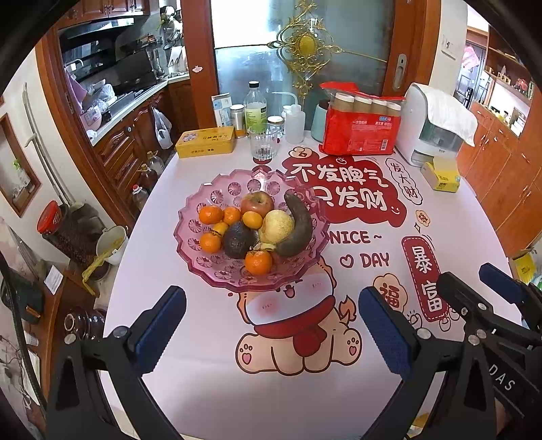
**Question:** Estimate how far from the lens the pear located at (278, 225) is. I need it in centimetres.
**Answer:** 34.9

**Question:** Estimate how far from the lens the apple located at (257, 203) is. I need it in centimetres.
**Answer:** 39.3

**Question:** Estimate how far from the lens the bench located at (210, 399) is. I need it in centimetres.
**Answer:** 23.6

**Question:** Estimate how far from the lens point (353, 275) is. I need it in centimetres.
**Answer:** 36.8

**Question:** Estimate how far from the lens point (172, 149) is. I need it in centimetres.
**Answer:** 177.5

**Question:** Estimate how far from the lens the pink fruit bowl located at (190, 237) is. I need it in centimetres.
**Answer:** 36.1

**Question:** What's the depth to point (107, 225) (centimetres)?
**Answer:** 113.6

